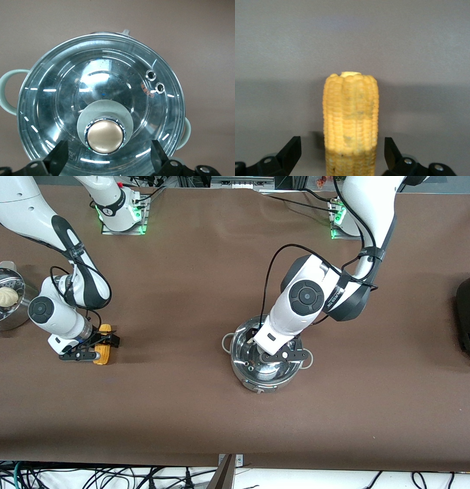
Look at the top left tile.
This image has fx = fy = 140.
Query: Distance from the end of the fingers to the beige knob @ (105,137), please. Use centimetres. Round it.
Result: About 2 cm
